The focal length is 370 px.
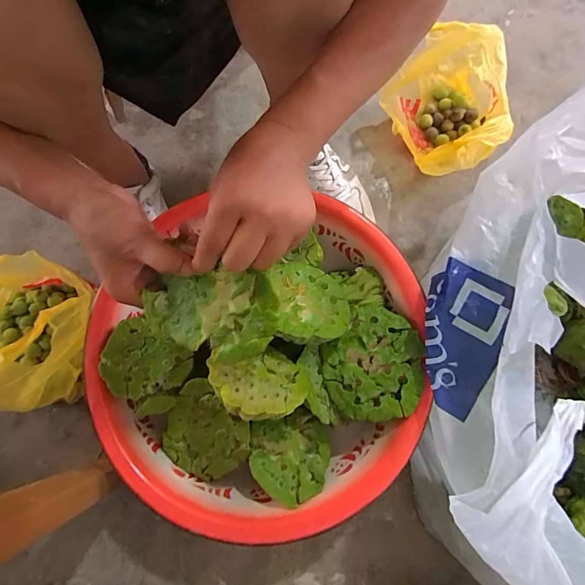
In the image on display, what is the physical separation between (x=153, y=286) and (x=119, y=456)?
0.167m

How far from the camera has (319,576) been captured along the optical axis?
0.430 meters

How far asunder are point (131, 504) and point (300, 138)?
1.446ft

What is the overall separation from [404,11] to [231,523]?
1.449 ft

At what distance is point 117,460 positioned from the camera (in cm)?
35.1

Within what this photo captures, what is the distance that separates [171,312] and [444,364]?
245mm

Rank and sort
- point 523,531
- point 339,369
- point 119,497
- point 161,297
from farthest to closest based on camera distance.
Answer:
point 119,497 > point 339,369 > point 161,297 > point 523,531

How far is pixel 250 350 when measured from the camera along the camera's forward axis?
0.295m

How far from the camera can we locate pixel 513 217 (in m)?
0.333

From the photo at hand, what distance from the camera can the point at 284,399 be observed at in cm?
32.6

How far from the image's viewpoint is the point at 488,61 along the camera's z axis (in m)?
0.442

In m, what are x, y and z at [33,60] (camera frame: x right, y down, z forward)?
(-0.164, -0.148, 0.216)

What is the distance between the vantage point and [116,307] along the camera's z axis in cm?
39.7

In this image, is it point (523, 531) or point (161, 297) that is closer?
point (523, 531)

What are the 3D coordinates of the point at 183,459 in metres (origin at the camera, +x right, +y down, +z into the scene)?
(-0.111, 0.167, 0.386)

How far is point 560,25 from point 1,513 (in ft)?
3.247

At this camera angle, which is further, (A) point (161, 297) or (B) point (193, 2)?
(B) point (193, 2)

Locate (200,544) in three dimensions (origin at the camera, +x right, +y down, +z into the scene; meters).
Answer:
(-0.102, 0.275, 0.430)

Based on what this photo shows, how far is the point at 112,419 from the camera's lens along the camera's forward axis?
36.3 centimetres

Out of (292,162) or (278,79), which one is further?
(278,79)

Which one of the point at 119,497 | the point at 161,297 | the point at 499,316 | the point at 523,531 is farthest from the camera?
the point at 119,497

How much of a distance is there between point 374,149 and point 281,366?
0.384 metres

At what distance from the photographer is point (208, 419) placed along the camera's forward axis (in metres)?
0.380
